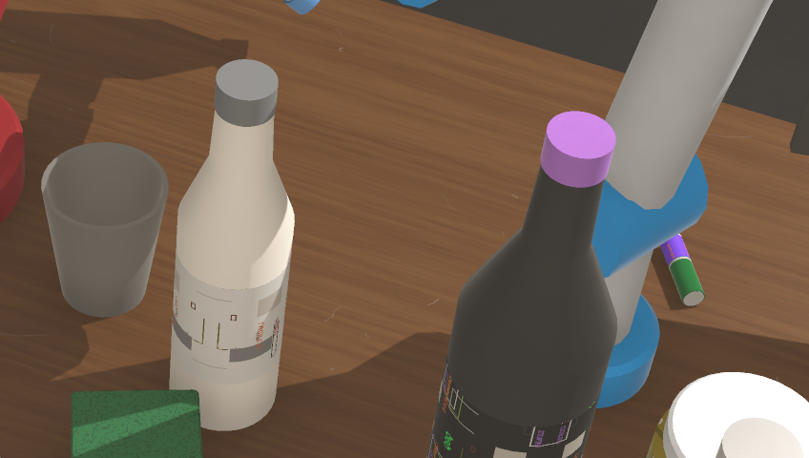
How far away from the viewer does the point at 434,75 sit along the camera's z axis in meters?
1.330

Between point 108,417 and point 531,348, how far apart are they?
265mm

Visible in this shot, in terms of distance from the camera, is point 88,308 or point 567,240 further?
point 88,308

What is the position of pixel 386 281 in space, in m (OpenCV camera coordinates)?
(-0.011, 0.032, 1.191)

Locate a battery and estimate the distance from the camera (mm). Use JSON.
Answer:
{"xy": [682, 271], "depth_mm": 1207}

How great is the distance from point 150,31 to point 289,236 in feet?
1.175

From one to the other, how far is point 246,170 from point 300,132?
0.301 meters

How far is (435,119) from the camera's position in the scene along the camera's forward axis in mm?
1299

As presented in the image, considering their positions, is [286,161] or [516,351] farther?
[286,161]

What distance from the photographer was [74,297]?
1.137 meters

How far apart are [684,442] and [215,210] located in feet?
0.844

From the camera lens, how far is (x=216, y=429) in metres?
1.096

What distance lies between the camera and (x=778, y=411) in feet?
3.153

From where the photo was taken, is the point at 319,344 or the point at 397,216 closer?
the point at 319,344

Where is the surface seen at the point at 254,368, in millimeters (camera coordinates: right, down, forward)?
(-81, 75, 1066)

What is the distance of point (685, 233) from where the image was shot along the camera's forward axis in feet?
4.103

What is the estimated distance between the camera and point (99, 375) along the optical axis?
111.4 centimetres

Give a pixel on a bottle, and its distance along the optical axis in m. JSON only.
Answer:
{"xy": [535, 317], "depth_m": 0.893}

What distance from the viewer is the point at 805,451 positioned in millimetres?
945
